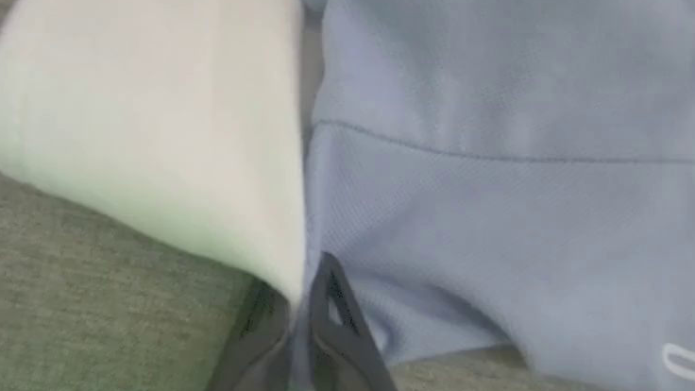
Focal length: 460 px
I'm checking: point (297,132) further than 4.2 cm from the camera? Yep.
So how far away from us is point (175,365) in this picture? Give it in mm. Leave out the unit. 85
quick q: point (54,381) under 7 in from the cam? Yep.
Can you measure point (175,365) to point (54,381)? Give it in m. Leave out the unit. 0.023
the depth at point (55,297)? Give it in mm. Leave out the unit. 82
